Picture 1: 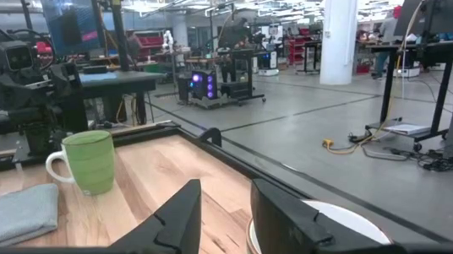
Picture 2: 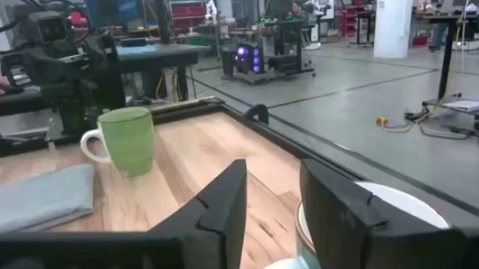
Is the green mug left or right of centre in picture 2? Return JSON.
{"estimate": "left"}
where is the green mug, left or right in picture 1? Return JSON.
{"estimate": "left"}
